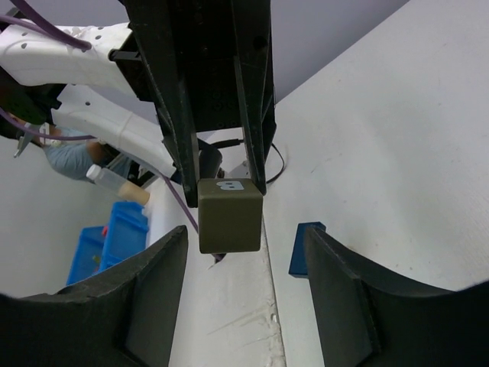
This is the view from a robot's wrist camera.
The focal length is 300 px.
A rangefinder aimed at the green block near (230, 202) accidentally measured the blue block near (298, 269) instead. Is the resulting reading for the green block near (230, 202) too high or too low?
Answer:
too high
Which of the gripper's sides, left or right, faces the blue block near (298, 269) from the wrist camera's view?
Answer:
right
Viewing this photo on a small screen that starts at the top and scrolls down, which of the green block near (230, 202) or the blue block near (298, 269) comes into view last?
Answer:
the blue block
